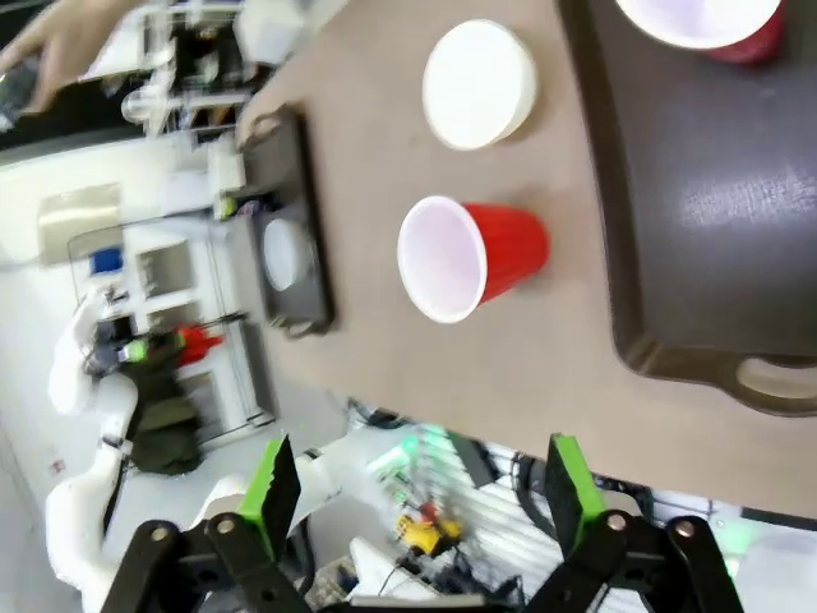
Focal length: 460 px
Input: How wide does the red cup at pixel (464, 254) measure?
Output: around 11.8 cm
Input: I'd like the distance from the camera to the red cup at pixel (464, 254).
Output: around 40.6 cm
